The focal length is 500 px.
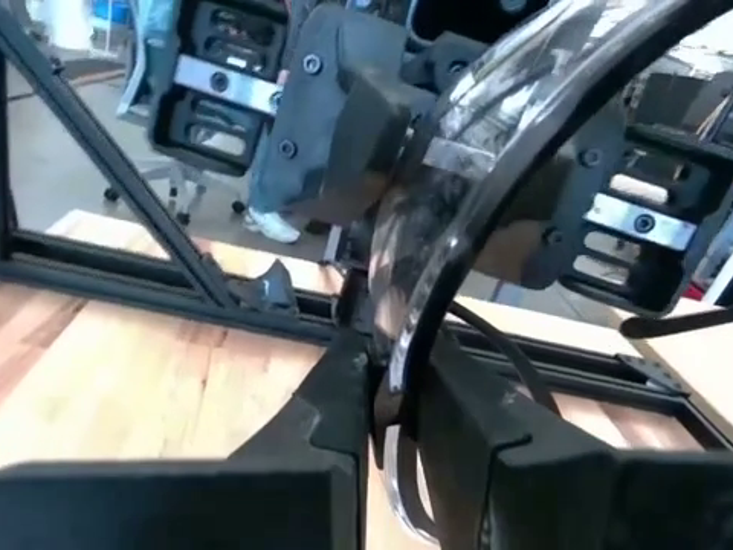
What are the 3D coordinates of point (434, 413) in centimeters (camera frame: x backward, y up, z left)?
(-8.3, -2.3, -1.1)

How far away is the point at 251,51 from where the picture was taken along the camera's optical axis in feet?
0.52

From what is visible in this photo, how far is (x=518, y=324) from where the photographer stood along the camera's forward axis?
2.164 feet

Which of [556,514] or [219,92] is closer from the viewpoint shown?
[556,514]

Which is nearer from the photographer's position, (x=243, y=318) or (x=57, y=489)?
(x=57, y=489)

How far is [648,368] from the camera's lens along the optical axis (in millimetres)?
609

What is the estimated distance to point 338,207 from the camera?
0.453ft

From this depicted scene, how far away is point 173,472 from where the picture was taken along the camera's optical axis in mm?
34

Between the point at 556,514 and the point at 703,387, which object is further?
the point at 703,387

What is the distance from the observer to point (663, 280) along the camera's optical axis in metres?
0.17

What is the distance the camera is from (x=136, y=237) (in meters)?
0.57

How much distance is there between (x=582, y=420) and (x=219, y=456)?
36.4cm

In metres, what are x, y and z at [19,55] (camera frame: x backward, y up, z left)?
(-0.363, 0.170, 0.269)

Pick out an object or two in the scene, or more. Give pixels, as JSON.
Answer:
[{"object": "thin curved silvery ring", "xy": [460, 200]}]

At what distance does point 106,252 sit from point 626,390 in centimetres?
57.5

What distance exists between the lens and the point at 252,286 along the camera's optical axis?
0.50 m

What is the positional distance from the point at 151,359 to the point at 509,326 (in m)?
0.43

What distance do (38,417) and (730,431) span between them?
665 millimetres
